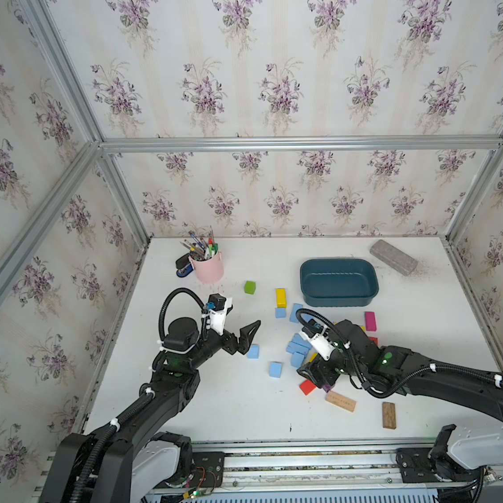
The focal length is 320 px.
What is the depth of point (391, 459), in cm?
77.2
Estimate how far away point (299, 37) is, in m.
0.796
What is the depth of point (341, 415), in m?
0.831
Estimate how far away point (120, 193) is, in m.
1.056
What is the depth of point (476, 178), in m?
1.082
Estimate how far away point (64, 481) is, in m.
0.405
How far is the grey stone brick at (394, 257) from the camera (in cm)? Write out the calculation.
Endpoints: (373, 245), (415, 269)
Physical size ≈ 16.5 cm
Apparent size = √((415 − 373)² + (269 − 245)²) = 48 px
Depth = focal length × physical size / apparent size = 320 × 16.5 / 48 = 110.0 cm
